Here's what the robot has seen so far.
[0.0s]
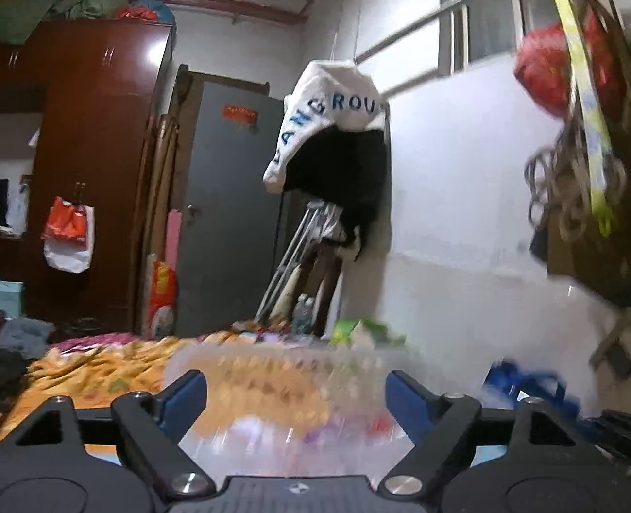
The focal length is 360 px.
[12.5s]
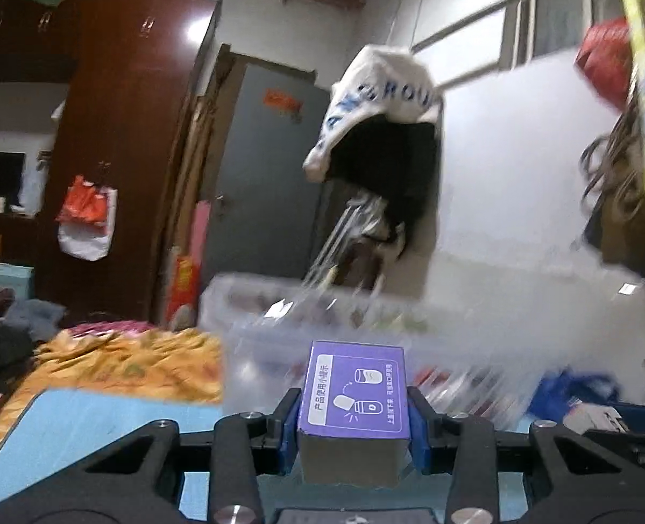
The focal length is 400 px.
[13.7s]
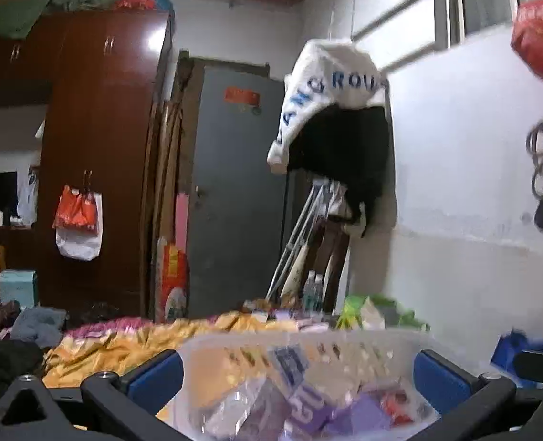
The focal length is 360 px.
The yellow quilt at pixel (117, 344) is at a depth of 1.06 meters.
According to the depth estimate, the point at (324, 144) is 1.33 meters from the camera.
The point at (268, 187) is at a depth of 2.79 meters.
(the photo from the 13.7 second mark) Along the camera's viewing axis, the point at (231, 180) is 2.70 meters out.
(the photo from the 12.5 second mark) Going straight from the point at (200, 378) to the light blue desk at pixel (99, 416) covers 0.66 meters.
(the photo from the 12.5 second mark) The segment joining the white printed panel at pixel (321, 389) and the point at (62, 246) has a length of 2.42 meters.
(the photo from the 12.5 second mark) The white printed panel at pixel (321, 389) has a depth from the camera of 0.13 meters.
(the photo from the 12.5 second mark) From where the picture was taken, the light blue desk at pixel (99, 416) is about 0.29 meters away.
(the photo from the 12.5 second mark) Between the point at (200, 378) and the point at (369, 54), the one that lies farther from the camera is the point at (369, 54).
